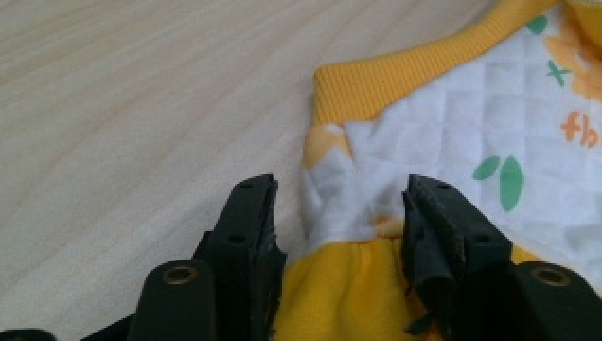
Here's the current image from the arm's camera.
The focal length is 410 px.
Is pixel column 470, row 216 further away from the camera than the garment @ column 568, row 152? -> No.
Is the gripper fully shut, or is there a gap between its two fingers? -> There is a gap between the two fingers.
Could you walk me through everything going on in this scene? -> A black two-fingered gripper reaches in from the bottom of the view, with its fingers at a piece of fabric. The fabric is white and quilted with green and orange printed designs, and it has yellow ribbed trim and a plain yellow section. It lies on a pale surface with a light wood grain.
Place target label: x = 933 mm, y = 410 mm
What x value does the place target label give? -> The label gives an x value of 933 mm.
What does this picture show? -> It shows a black gripper at a white and yellow patterned piece of clothing on a pale wood-grain surface.
